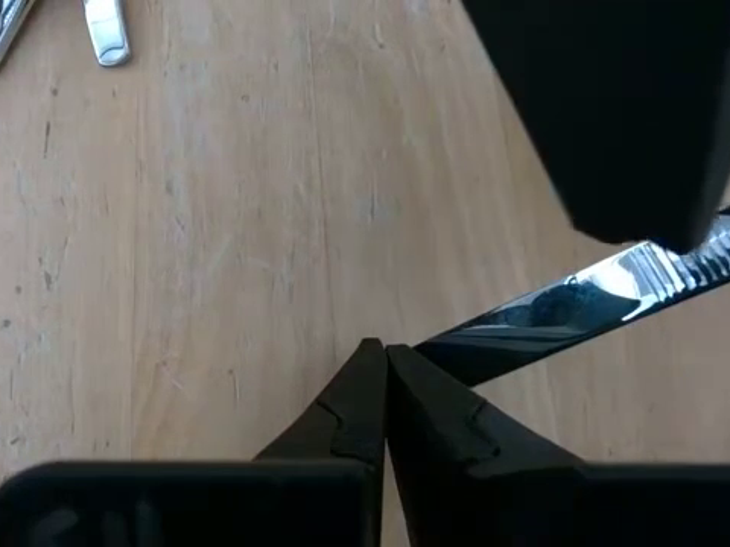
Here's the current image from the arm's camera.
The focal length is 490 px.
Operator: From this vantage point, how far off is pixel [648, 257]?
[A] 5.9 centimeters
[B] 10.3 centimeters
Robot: B
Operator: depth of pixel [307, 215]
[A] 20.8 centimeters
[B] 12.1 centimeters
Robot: B
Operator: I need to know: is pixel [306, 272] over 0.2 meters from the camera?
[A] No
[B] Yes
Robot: A
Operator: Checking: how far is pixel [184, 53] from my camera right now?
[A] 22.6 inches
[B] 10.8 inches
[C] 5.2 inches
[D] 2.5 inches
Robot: C
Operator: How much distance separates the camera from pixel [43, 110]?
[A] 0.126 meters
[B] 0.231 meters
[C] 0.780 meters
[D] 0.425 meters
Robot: A
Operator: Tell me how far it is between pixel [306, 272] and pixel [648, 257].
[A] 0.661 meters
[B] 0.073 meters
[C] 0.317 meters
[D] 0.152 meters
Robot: B
